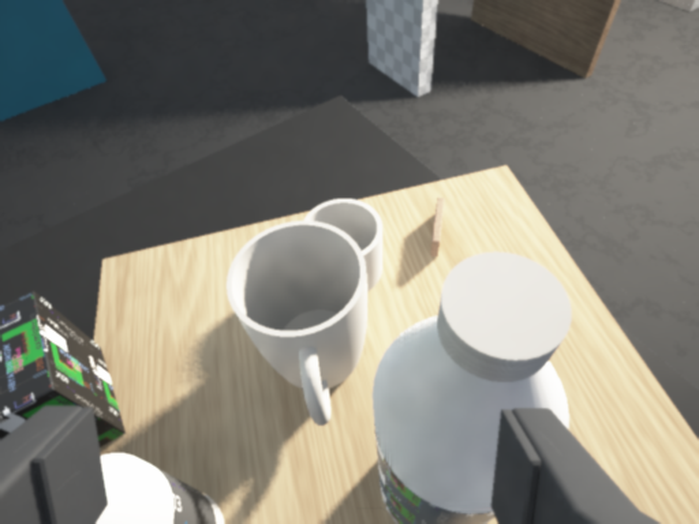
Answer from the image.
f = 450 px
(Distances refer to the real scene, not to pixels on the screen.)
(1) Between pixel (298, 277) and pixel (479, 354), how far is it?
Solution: 233 mm.
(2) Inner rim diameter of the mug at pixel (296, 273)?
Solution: 75 mm.
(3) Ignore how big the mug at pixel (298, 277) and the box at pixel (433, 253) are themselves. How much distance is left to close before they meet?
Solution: 87 mm.
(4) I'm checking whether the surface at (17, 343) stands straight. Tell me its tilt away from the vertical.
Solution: 90 deg.
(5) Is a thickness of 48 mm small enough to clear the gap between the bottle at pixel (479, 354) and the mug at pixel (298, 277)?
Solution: No.
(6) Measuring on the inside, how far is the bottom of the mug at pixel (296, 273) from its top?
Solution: 94 mm.
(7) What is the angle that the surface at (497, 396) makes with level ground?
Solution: 64 deg.
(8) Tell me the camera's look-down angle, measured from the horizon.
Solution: 53 deg.
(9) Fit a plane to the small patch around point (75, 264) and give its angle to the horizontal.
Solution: 0 deg.
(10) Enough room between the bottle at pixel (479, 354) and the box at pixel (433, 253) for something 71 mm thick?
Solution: Yes.
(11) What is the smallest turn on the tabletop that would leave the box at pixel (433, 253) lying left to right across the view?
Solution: 79 deg.
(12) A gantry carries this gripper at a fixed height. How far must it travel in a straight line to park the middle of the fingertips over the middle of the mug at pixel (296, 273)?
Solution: 131 mm.
